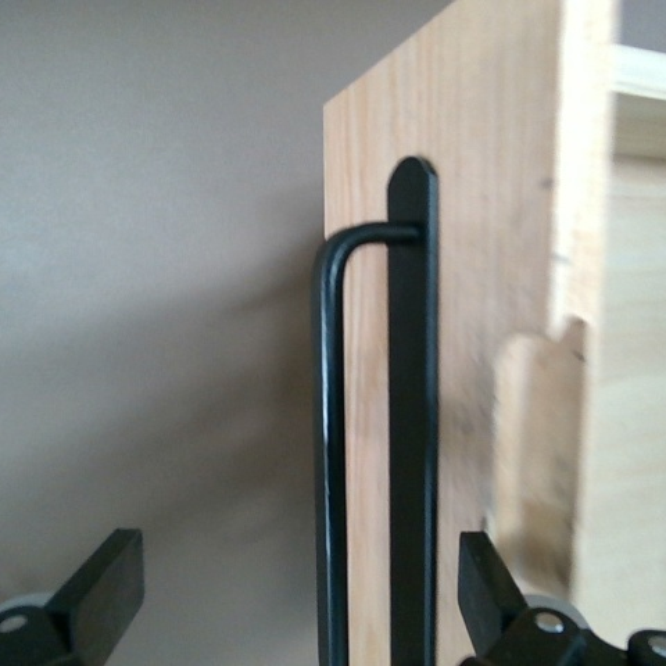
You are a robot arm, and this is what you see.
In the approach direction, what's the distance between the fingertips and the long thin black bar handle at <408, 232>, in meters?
0.022 m
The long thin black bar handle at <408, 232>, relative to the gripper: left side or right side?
right
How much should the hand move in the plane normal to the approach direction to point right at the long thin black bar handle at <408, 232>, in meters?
0.035 m right / 0.084 m up
